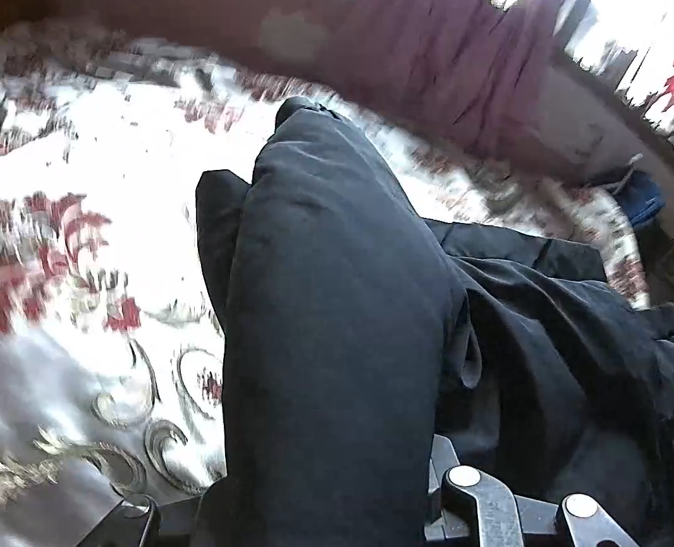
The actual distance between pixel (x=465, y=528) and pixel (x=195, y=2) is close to 134.1 cm.
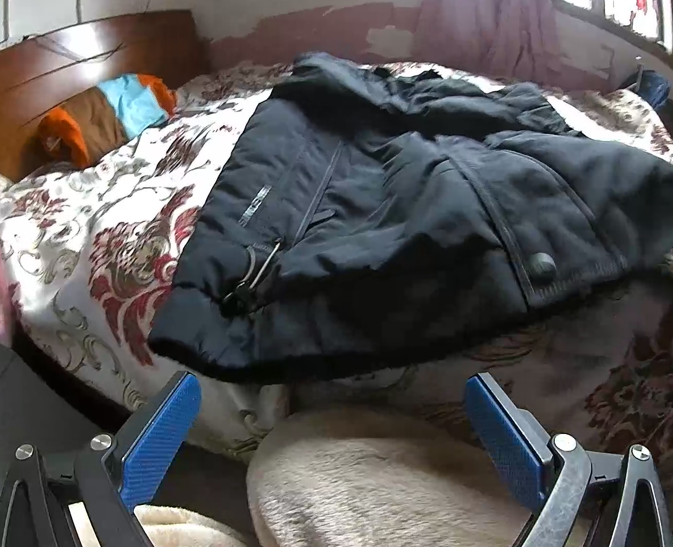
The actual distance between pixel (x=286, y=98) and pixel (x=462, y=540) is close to 45.4 cm.
